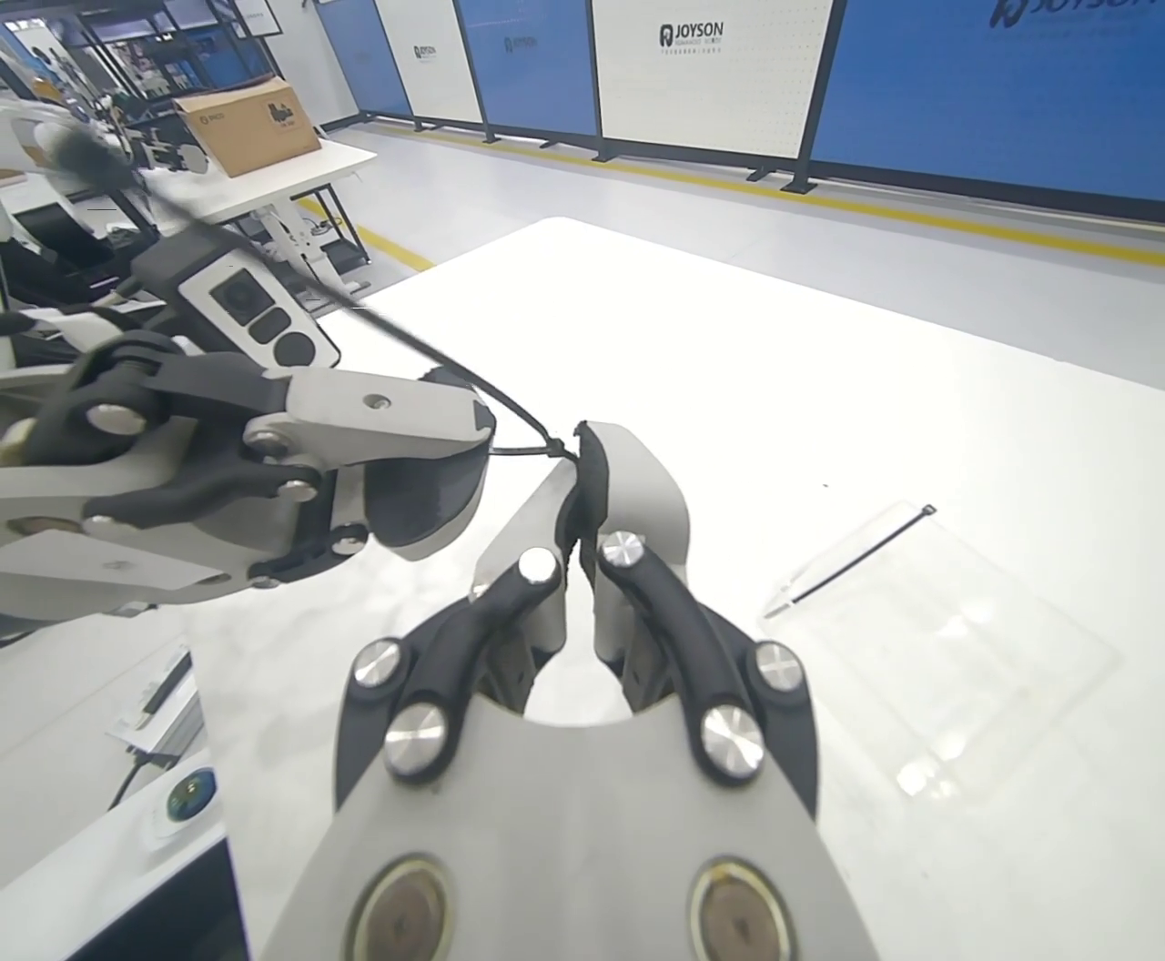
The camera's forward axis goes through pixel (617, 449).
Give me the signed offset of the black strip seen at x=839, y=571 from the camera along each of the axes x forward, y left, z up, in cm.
(23.2, -13.3, -7.0)

